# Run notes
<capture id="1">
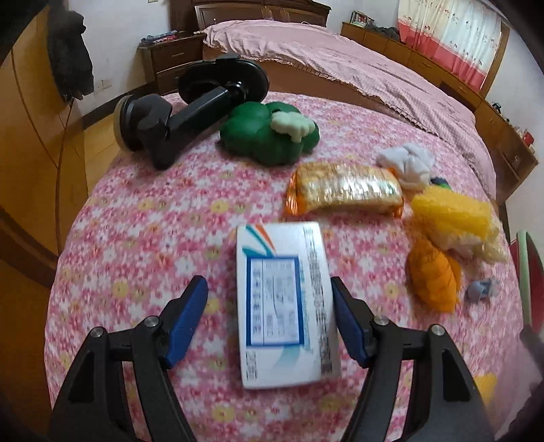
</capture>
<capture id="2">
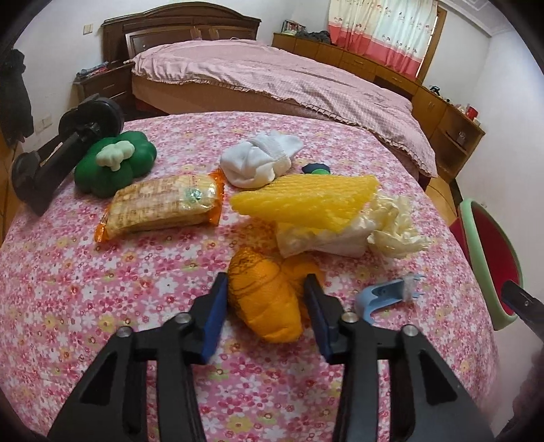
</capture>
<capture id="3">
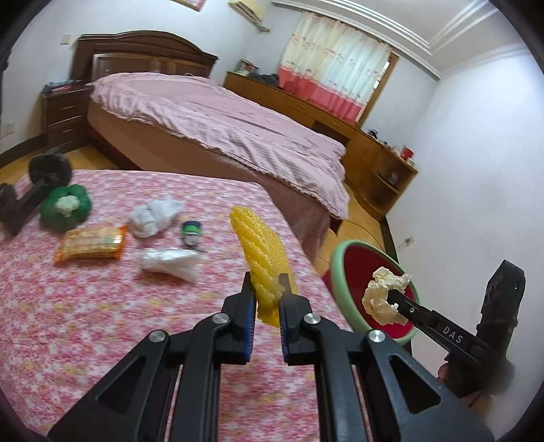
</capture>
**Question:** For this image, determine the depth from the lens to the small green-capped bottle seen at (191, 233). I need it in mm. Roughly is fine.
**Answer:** 270 millimetres.

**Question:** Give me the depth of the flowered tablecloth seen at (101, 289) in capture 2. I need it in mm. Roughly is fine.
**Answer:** 100 millimetres.

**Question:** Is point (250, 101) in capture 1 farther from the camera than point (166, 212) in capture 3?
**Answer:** No.

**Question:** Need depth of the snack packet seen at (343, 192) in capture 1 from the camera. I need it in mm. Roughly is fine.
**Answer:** 141 millimetres.

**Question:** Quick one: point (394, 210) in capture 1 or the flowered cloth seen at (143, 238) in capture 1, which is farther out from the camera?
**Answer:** Point (394, 210) in capture 1.

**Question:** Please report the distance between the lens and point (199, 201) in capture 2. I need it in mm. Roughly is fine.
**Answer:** 134 millimetres.

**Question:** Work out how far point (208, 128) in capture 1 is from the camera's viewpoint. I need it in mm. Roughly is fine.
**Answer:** 197 millimetres.

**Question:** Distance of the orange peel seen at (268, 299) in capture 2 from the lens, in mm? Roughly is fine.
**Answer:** 98 millimetres.

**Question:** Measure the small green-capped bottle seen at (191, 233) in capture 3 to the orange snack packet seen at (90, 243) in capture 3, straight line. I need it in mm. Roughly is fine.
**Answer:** 139 millimetres.

